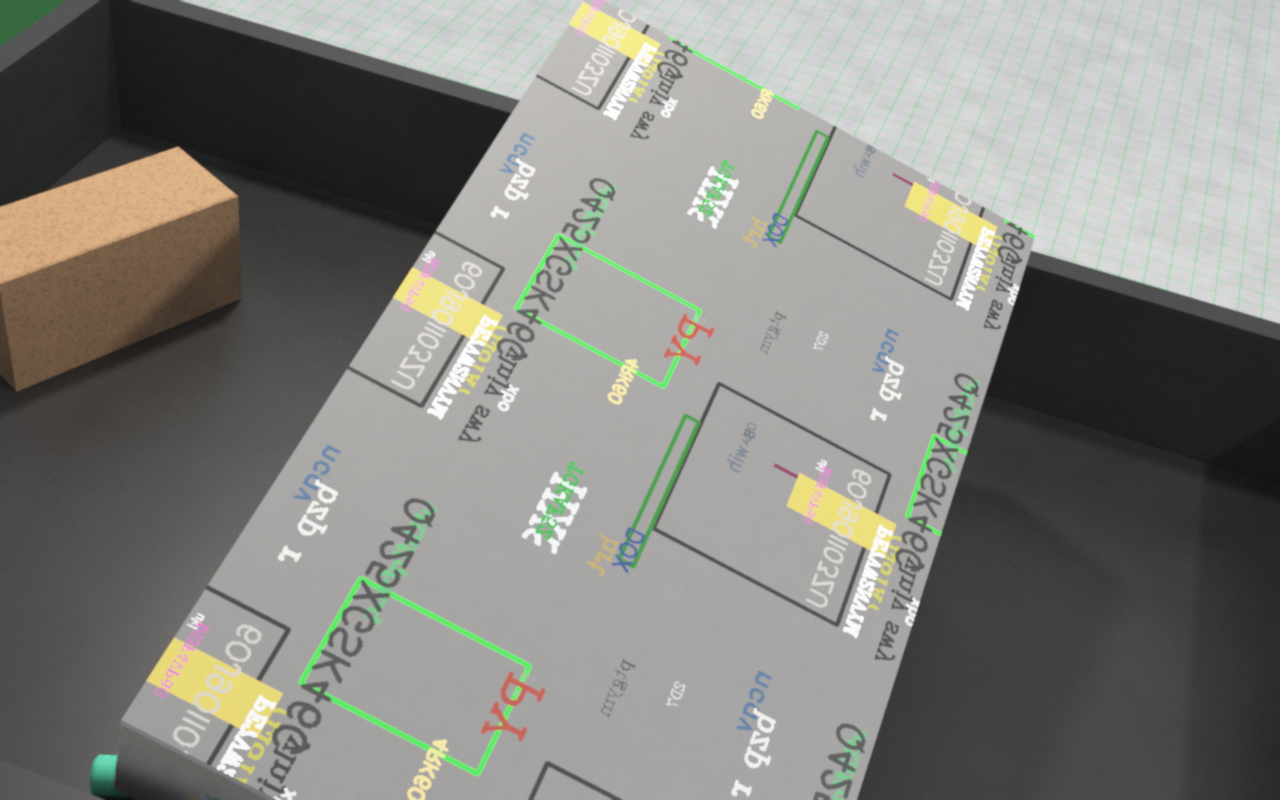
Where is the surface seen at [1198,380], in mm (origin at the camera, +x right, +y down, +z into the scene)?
(238, -8, 675)

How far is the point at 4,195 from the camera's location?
0.703 meters

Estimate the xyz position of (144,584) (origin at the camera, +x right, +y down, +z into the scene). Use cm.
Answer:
(-17.8, 6.6, 56.7)

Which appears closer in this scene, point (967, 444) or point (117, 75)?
point (967, 444)

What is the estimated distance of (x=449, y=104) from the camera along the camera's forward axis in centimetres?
71.1

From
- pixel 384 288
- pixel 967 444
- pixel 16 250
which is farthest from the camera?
pixel 384 288

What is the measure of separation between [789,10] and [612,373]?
1.949m

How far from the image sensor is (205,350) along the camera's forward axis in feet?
2.184

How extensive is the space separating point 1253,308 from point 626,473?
1.629 metres

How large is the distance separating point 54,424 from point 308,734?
0.263 meters

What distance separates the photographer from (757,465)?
50.2 cm

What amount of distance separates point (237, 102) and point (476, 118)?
0.123 meters

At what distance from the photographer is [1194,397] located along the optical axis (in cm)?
68.1

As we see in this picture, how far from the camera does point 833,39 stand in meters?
2.301

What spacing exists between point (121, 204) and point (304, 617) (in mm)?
280

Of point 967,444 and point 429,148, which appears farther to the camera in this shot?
point 429,148

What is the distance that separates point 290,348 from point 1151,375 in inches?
14.52

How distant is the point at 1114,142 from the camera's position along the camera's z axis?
7.170 ft

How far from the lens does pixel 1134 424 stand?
699mm

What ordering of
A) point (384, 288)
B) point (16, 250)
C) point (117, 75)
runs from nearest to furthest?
point (16, 250) < point (384, 288) < point (117, 75)

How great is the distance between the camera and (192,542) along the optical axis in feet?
1.920

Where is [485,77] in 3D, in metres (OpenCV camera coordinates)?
(-0.204, -0.425, 2.089)
